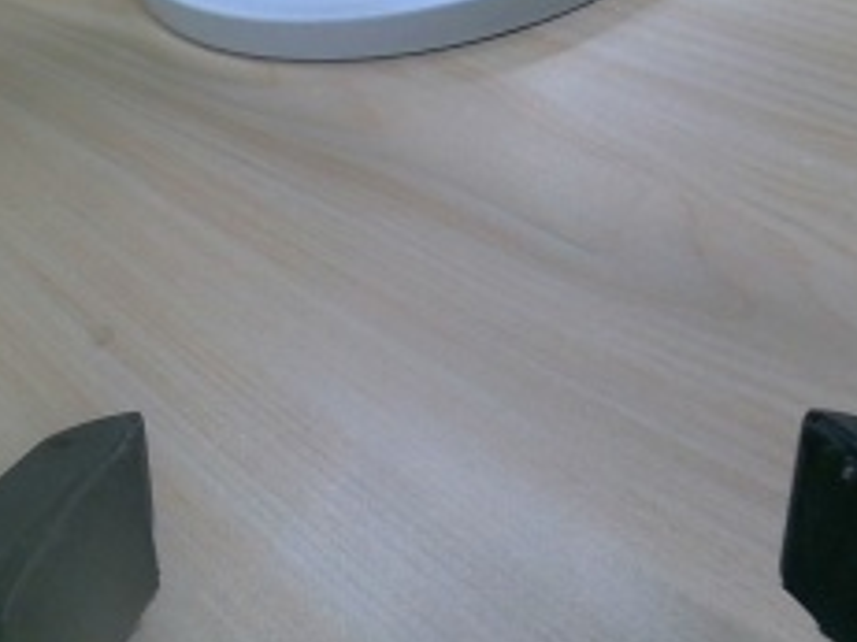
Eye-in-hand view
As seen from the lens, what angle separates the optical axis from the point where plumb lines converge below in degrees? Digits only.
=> 41
